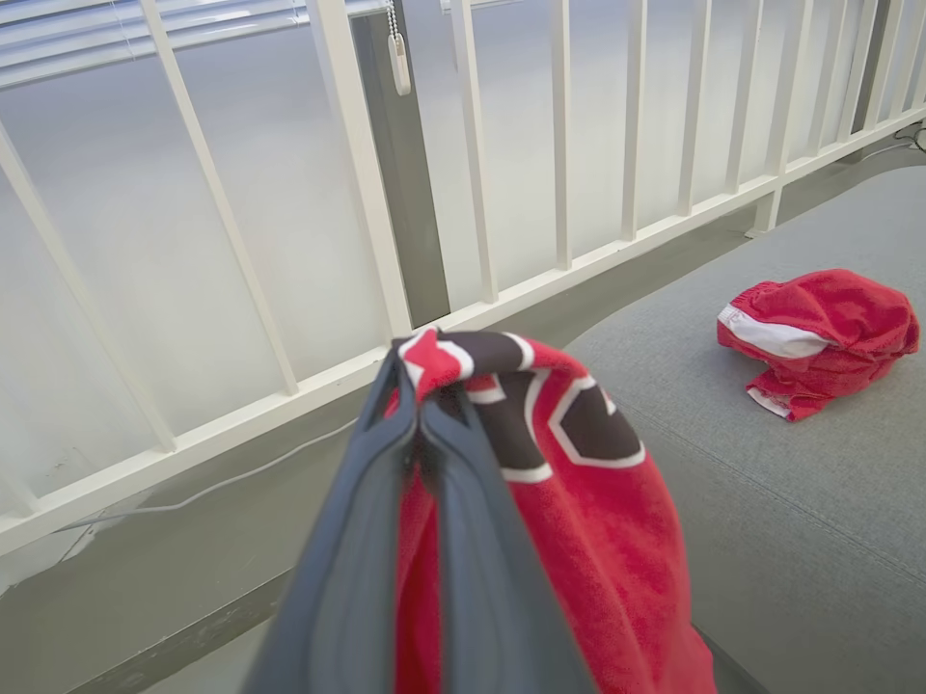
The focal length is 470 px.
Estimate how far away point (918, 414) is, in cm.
40.9
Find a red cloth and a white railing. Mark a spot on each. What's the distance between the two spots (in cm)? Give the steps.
Red cloth: pixel (827, 324), depth ~ 41.5 cm
White railing: pixel (908, 104), depth ~ 138.9 cm
Offset across the image ~ 139.9 cm
Depth offset = 138.9 - 41.5 = 97.4 cm
Total distance = sqrt(offset across the image**2 + depth offset**2) = sqrt(139.9**2 + 97.4**2) = 170.5 cm
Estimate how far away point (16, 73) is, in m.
0.526
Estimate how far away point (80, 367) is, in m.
0.850
